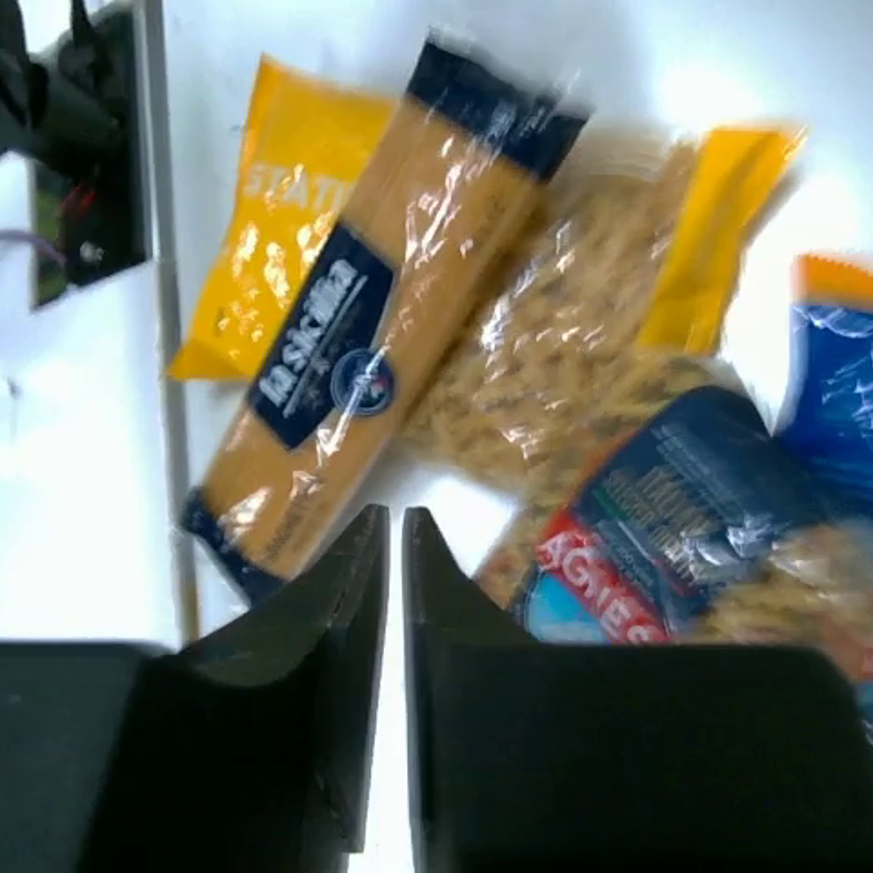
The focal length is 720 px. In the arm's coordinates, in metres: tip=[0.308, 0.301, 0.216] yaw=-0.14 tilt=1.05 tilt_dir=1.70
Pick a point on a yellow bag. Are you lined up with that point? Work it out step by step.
Yellow bag: at (311, 128)
Where the gripper would land if lowered vertically: (552, 519)
Gap right in the picture ≈ -0.124 m
Gap up in the picture ≈ 0.194 m
Picture right, in the arm's axes = (cos(yaw), sin(yaw)) = (cos(-0.14), sin(-0.14)) = (0.990, -0.140)
Picture up, in the arm's axes = (-sin(yaw), cos(yaw)) = (0.140, 0.990)
Move = gap right · picture right + gap up · picture up = -0.124 · (0.990, -0.140) + 0.194 · (0.140, 0.990) = (-0.096, 0.209) m
New position = tip + move = (0.308, 0.301) + (-0.096, 0.209) = (0.212, 0.510) m
Distance to move = √((-0.096)² + 0.209²) = 0.230 m
Lined up (within 0.02 m)? 0.230 ≥ 0.02, so no
